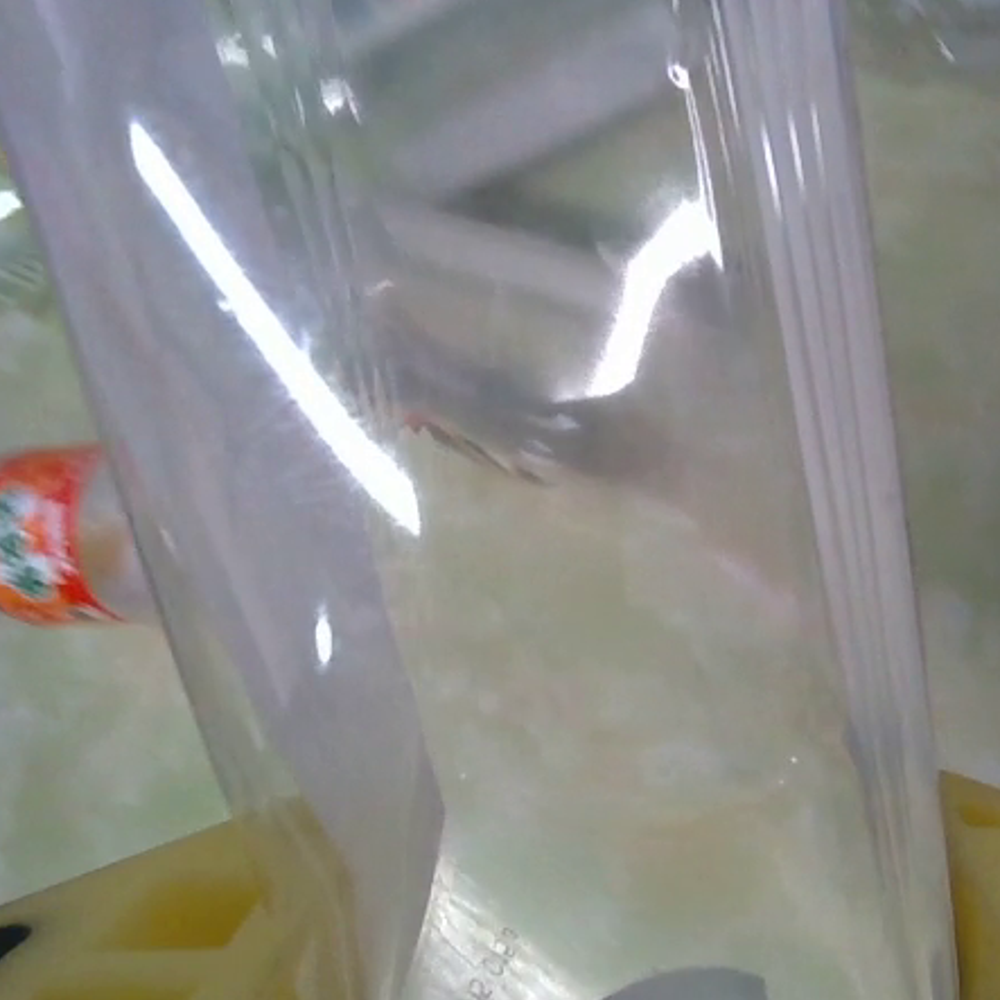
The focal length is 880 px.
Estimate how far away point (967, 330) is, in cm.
25.5
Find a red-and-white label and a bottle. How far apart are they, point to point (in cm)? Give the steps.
Red-and-white label: at (25, 500), depth ~ 25.0 cm
Bottle: at (30, 545), depth ~ 24.8 cm
Gap across the image ~ 1.3 cm
Depth gap = 25.0 - 24.8 = 0.2 cm
Total distance = sqrt(gap across the image**2 + depth gap**2) = sqrt(1.3**2 + 0.2**2) = 1.3 cm
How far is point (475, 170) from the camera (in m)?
0.292
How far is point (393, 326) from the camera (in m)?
0.280
